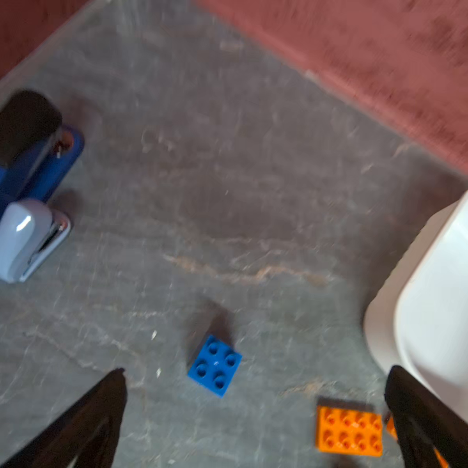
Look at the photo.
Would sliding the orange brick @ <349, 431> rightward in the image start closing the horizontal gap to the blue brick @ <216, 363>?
no
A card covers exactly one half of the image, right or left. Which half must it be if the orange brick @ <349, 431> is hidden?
right
